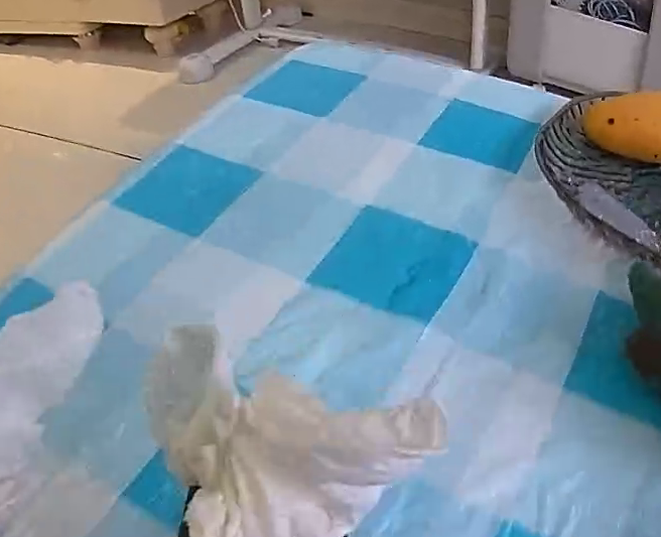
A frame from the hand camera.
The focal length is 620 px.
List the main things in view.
Checkered tablecloth, basket, yellow-orange fruit-like object, whitish cloth-like coverings, wooden pallet

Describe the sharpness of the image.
The image is somewhat soft and blurry, with little fine detail.

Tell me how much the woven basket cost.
I can't tell what the basket cost from a photo.

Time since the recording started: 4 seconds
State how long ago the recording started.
4 seconds

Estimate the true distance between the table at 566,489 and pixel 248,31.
around 152.9 cm

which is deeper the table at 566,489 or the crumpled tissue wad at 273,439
the table

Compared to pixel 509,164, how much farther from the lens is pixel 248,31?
around 121.0 cm

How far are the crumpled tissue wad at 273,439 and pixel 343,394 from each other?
around 10.6 cm

